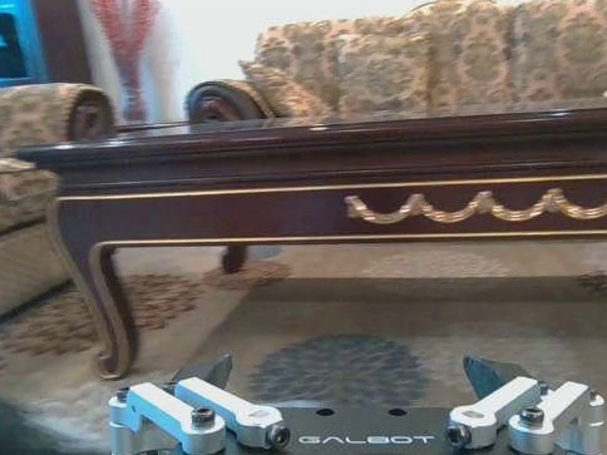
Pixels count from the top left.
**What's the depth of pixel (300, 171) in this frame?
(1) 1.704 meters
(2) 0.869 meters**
2

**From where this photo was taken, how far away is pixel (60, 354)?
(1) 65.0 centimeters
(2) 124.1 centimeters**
2

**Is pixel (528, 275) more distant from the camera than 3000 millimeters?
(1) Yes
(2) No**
2

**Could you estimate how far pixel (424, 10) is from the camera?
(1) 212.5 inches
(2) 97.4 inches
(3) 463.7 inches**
2

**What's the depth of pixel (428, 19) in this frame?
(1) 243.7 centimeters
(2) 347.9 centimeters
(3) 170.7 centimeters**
1

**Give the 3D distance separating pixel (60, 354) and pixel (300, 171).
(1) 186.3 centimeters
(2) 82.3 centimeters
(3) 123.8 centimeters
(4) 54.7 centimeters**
2

